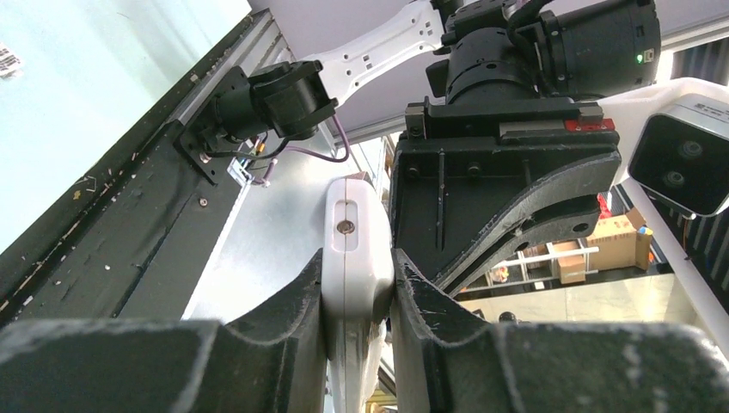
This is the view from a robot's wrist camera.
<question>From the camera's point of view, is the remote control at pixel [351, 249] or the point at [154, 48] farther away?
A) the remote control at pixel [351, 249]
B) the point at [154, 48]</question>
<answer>B</answer>
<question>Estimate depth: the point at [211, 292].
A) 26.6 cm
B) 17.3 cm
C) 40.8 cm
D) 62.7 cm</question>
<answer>C</answer>
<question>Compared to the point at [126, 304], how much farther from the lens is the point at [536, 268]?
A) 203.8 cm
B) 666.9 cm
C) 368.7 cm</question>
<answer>C</answer>
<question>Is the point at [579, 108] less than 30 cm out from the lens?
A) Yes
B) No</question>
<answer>A</answer>
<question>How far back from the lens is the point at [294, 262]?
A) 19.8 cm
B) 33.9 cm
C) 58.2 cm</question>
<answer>C</answer>
